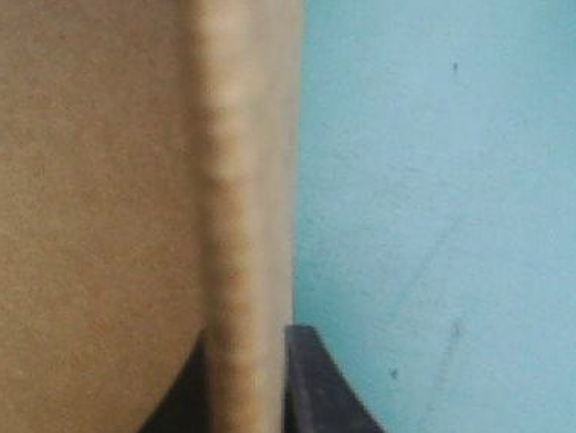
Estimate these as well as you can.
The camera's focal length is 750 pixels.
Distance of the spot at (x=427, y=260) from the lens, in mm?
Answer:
Around 402 mm.
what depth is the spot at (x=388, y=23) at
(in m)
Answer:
Around 0.436 m.
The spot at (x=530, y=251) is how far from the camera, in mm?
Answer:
Around 399 mm.
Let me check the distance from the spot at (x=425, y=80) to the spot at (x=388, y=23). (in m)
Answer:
Around 0.041 m.
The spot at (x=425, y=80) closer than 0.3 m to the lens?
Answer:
No.
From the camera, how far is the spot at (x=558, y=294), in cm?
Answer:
Around 39.3 cm.
